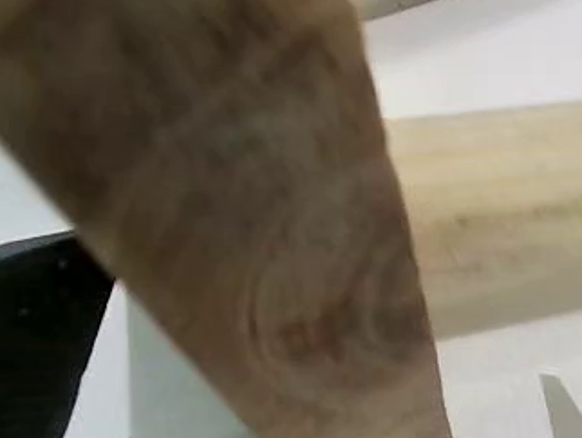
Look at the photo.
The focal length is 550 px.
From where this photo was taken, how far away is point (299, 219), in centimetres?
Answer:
6.2 centimetres.
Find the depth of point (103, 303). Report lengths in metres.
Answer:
0.094 metres.
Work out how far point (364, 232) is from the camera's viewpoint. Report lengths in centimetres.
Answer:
6.5 centimetres.
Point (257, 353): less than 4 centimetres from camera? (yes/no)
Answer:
No.
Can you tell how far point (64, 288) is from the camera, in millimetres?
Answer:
84 millimetres.
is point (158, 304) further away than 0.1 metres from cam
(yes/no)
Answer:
No.
